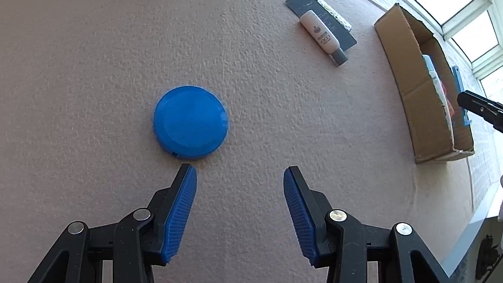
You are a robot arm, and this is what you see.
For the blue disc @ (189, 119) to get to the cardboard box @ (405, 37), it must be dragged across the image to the right.
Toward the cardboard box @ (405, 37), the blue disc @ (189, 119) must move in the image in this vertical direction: up.
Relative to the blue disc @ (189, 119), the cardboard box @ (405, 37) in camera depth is farther.
